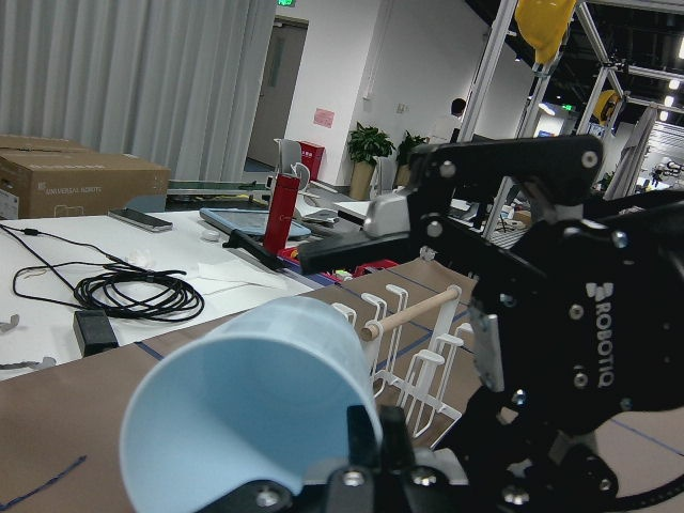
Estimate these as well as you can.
Prompt: What depth would a depth sensor at the camera report for point 11,230 (centimetres)? Leave out the unit.
Response: 107.9

Prompt: What depth would a depth sensor at the camera report for point 515,437 (centimetres)? Leave out the unit.
Response: 18.4

Prompt: What depth would a depth sensor at the camera report for point 60,51 (centimetres)? Leave out the unit.
Response: 318.0

